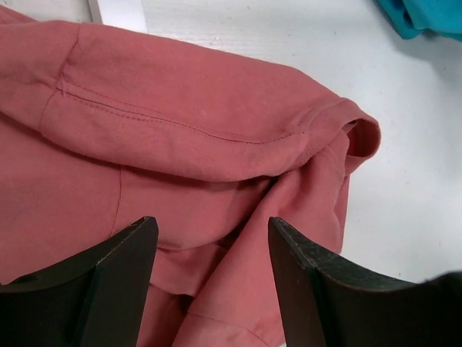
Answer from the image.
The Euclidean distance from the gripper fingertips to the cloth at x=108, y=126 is 2.9 in.
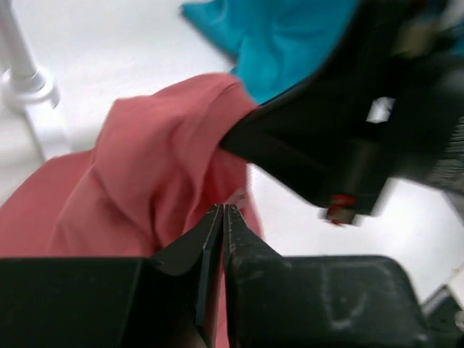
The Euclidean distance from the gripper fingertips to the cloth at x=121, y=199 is 3.6 in.
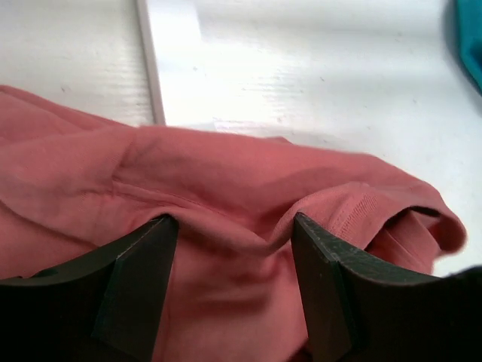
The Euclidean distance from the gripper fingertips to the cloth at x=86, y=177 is 2.7 in.
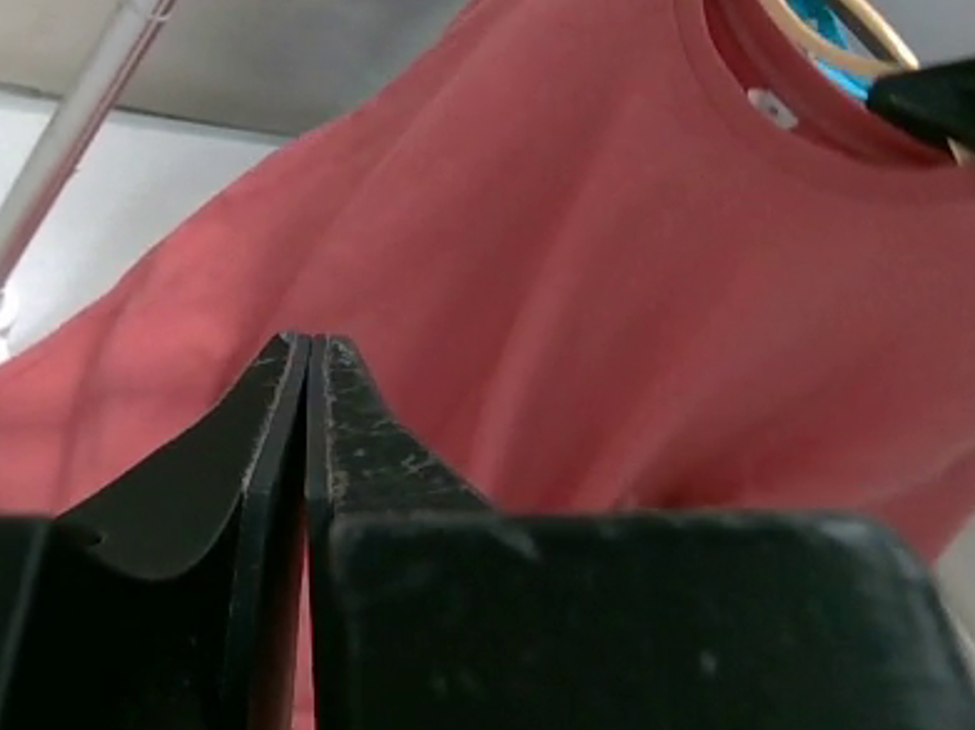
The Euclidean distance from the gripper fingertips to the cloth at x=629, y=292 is 16.3 in.
